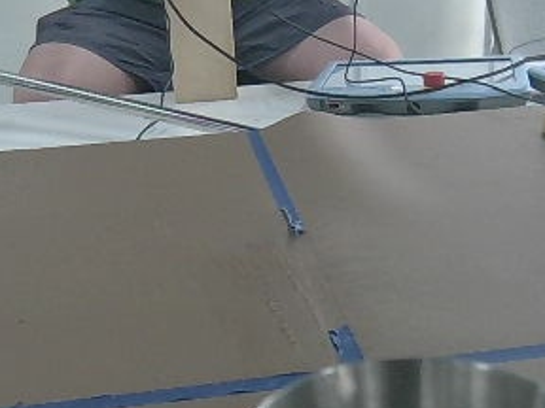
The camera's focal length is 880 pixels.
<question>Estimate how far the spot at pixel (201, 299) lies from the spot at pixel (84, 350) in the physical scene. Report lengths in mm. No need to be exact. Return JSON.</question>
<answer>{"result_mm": 66}</answer>
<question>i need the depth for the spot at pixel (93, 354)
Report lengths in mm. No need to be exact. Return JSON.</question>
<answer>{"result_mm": 382}</answer>
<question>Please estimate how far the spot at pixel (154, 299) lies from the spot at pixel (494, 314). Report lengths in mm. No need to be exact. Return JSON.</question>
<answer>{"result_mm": 163}</answer>
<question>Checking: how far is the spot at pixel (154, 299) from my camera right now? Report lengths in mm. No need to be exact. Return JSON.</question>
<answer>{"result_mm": 430}</answer>
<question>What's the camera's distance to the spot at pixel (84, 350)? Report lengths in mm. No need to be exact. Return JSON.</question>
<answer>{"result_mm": 386}</answer>
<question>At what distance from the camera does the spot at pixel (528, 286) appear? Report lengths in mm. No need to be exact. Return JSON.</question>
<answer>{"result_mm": 420}</answer>
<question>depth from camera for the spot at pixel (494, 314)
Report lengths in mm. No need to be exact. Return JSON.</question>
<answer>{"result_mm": 393}</answer>
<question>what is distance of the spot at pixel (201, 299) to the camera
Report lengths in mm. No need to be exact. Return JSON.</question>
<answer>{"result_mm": 427}</answer>
